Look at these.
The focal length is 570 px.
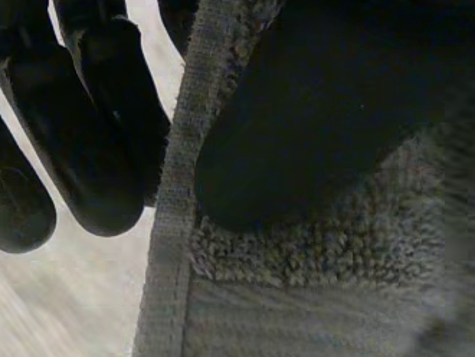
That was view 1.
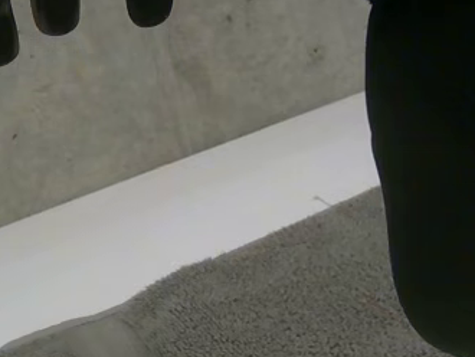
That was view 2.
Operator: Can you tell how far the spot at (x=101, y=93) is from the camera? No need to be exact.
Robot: ~0.71 metres
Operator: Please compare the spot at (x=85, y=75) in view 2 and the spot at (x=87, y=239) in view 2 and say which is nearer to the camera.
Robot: the spot at (x=87, y=239) in view 2
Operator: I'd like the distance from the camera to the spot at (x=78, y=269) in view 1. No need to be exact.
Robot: ~0.54 metres
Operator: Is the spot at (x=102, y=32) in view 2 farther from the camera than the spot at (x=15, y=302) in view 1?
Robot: yes
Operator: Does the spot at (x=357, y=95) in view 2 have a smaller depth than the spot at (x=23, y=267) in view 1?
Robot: no
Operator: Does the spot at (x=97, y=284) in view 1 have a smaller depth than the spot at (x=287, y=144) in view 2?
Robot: yes
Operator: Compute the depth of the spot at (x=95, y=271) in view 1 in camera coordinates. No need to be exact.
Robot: ~0.54 metres
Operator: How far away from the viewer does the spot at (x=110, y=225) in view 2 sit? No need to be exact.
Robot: ~0.62 metres
